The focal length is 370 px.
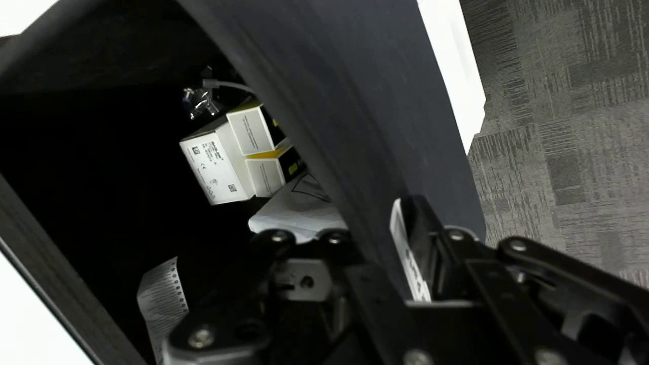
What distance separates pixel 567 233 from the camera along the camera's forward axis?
1.375 m

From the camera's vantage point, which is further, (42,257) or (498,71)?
(498,71)

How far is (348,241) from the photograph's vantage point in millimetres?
131

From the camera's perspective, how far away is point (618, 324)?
9.5cm

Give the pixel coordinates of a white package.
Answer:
(299,212)

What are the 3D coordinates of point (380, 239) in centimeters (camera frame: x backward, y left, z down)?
(-13.5, -2.0, 2.0)

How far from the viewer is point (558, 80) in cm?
116.1

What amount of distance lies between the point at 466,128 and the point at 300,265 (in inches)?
32.03

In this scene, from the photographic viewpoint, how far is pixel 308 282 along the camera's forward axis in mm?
106

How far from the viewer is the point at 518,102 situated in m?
1.238

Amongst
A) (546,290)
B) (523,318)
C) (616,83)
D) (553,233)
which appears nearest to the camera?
(523,318)

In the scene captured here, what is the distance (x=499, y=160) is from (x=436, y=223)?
1.358 meters

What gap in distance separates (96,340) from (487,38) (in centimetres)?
130.2

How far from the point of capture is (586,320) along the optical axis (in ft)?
0.333

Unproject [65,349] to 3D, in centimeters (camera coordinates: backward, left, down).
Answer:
(-18.8, 13.1, 8.4)

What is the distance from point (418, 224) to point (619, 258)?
158.1cm

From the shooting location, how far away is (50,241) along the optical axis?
0.184 metres

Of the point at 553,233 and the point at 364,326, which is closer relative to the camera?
the point at 364,326
